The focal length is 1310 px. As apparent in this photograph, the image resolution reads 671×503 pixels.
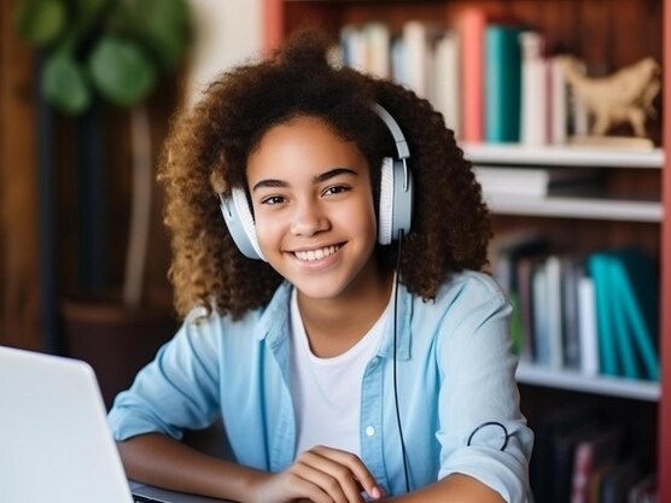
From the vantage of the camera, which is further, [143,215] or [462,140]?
[143,215]

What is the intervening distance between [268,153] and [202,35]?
1.99 meters

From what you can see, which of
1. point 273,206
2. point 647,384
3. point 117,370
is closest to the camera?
point 273,206

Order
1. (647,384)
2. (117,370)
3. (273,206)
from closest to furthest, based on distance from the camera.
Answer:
(273,206), (647,384), (117,370)

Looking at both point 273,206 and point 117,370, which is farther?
point 117,370

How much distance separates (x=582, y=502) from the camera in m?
2.83

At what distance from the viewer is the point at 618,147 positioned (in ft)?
8.83

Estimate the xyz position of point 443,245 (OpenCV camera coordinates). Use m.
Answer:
(0.13, -0.01, 1.56)

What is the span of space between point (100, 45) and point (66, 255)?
70 cm

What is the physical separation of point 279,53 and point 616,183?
1540 millimetres

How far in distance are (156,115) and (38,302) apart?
2.05 feet

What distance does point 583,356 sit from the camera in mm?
2801

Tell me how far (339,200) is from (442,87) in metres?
1.47

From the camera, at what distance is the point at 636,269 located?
2.77 m

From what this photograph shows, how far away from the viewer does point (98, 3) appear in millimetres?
3360

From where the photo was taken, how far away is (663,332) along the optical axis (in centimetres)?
255

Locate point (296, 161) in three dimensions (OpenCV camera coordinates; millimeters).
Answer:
(-44, -102, 1480)

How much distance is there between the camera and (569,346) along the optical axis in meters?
2.83

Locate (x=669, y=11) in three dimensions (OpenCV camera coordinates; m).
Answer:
(0.62, -0.45, 2.45)

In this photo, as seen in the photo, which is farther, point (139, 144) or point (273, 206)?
point (139, 144)

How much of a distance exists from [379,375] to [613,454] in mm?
1534

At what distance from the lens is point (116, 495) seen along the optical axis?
0.99m

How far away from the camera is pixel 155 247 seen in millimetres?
3701
